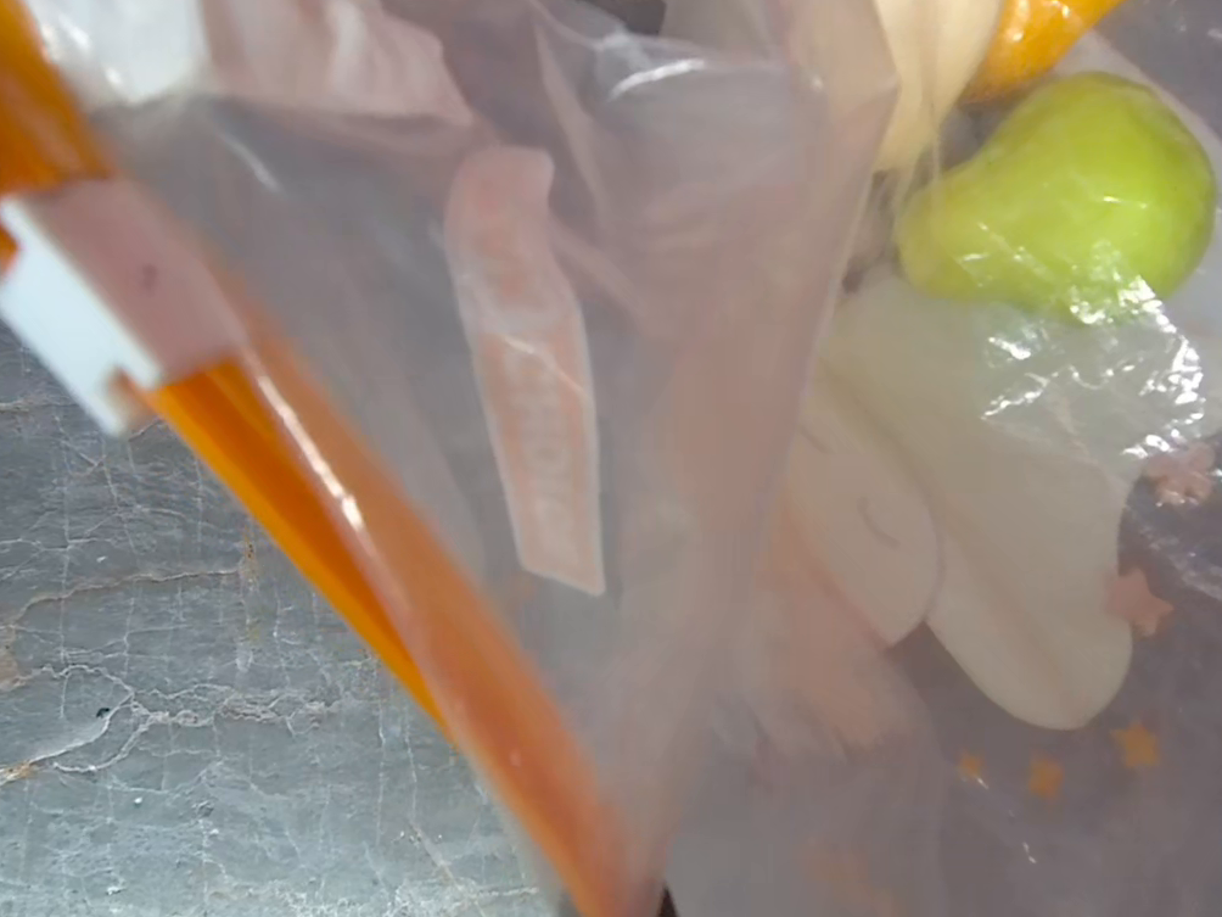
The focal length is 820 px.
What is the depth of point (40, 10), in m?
0.064
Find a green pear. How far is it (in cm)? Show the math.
Position in the image: (1068, 222)
Edges: (989, 137), (1143, 310)
Size in pixels = sqrt((1143 - 989)^2 + (310 - 137)^2) = 232 px
True size: about 6.9 cm
Depth = focal length * true size / size in pixels = 820 * 6.9 / 232 = 24.4 cm
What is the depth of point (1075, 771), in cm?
27.0
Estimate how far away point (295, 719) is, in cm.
24.3
